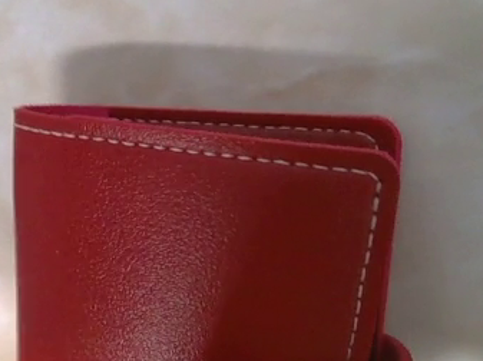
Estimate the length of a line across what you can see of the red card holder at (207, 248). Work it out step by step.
True span ≈ 7.1 cm
Opposite edges: (18, 281), (385, 295)
Span in the image = √((385 - 18)² + (295 - 281)²) = 367 px
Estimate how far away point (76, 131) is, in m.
0.103
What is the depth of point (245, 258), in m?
0.095
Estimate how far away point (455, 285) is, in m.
0.104
